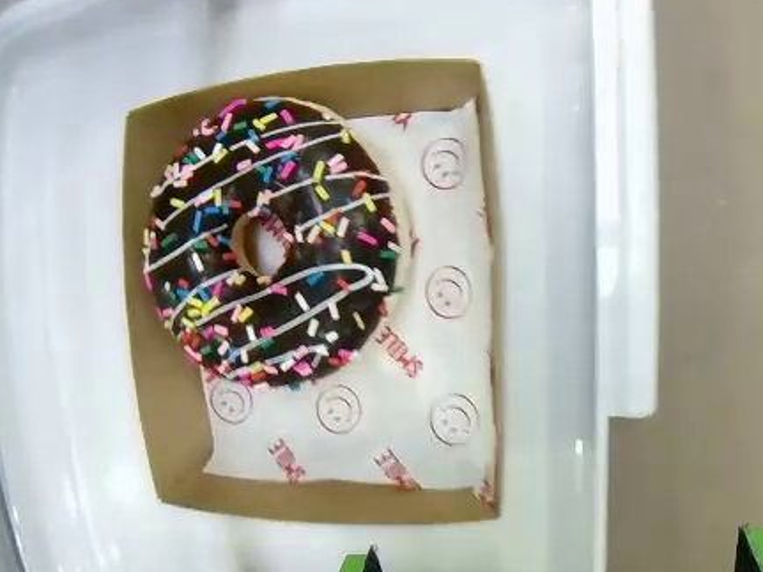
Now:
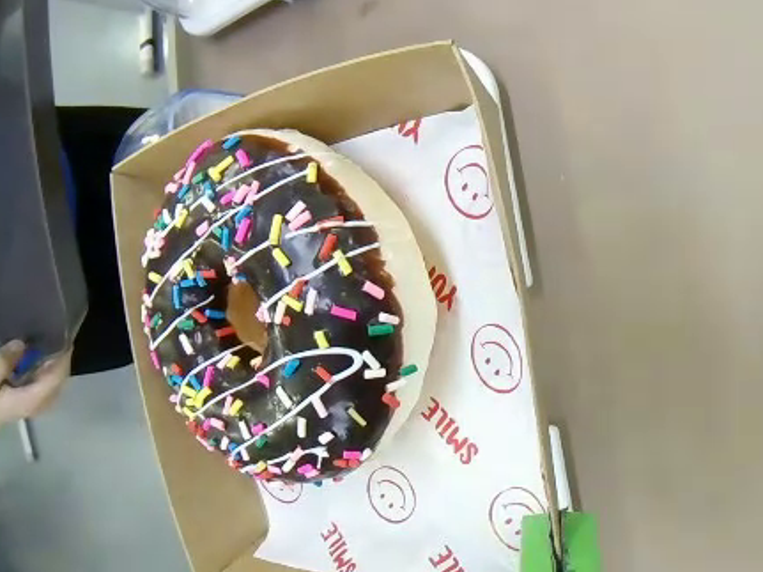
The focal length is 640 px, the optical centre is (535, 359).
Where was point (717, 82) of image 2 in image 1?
out of view
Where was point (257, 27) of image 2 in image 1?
out of view
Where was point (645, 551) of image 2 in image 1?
out of view
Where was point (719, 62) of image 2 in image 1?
out of view
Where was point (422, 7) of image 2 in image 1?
out of view
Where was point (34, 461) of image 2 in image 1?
out of view
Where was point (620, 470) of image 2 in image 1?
out of view
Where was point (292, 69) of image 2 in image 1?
out of view
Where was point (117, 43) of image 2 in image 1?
out of view
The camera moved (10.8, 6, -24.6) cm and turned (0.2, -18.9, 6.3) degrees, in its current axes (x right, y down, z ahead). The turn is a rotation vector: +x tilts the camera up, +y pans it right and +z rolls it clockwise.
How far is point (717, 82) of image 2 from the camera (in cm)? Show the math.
In image 1: out of view, so can't triangulate
Depth ≈ 38.2 cm
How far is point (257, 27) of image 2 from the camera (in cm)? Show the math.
In image 1: out of view, so can't triangulate
Depth ≈ 48.6 cm
